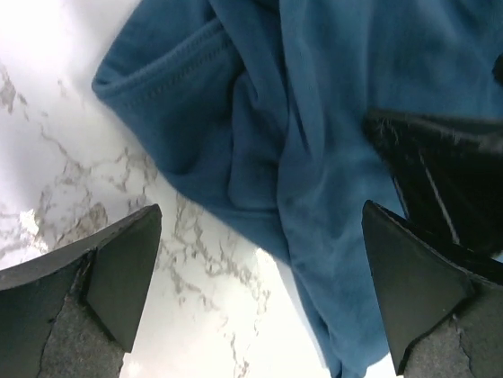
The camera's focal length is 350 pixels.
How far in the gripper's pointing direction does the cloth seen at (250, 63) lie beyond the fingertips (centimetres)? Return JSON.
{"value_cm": 4.0}
